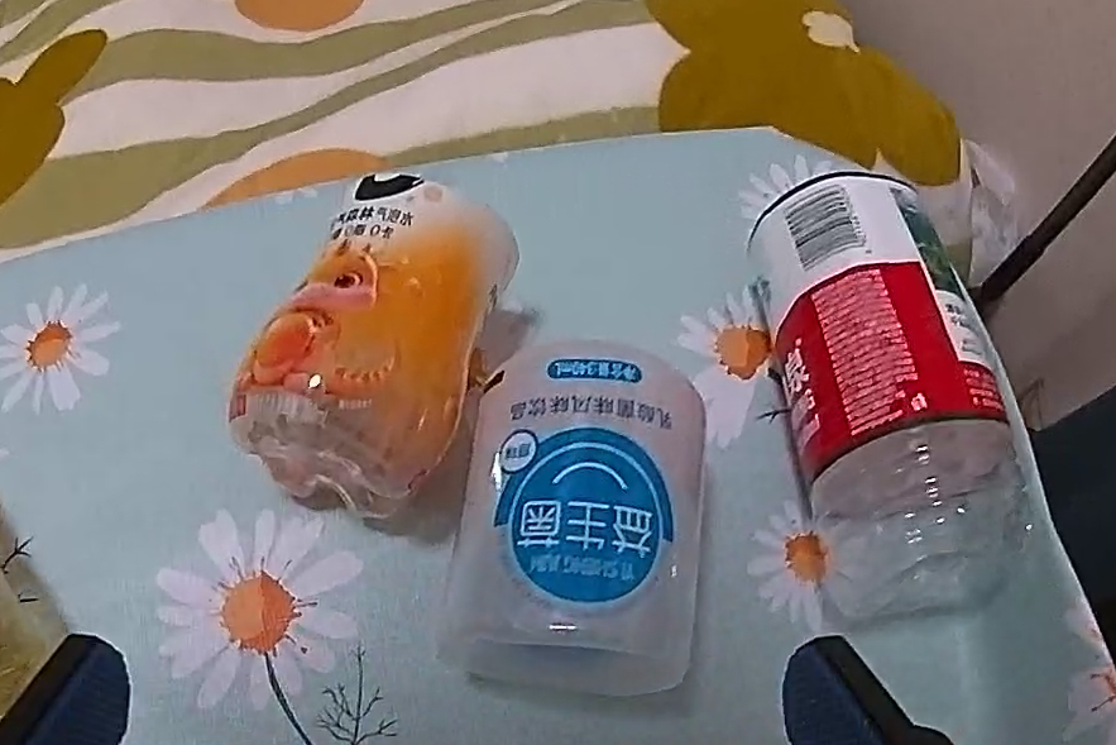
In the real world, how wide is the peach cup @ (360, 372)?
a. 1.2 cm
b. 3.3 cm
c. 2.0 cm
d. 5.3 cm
d. 5.3 cm
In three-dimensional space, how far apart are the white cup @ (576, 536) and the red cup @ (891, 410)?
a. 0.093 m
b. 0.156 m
a. 0.093 m
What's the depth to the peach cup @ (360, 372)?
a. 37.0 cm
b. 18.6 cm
b. 18.6 cm
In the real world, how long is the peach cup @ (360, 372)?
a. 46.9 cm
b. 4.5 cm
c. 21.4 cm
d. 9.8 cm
d. 9.8 cm
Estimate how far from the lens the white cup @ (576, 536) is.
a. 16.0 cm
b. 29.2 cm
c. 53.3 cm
a. 16.0 cm
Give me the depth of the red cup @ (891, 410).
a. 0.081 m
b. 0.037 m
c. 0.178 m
c. 0.178 m
